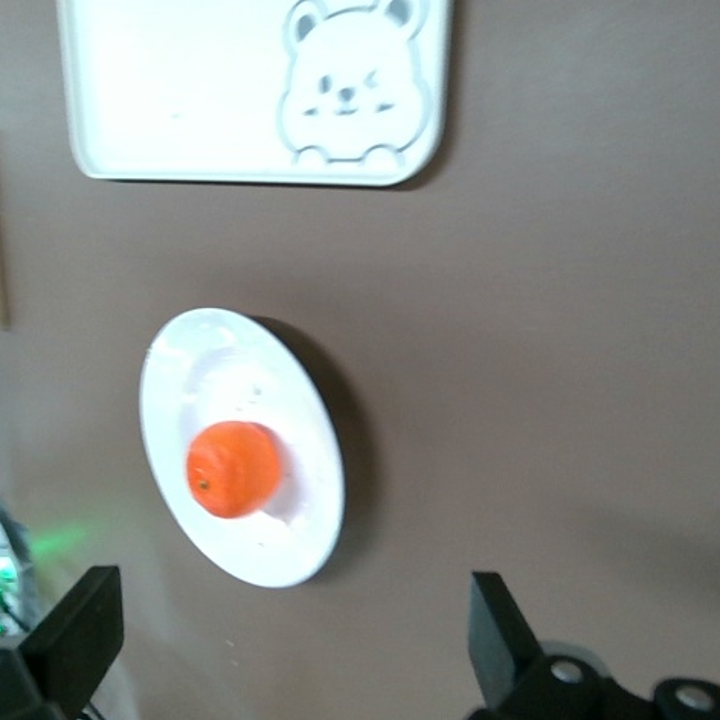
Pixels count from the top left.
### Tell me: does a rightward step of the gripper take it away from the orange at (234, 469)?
yep

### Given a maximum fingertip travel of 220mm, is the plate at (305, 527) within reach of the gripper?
nope

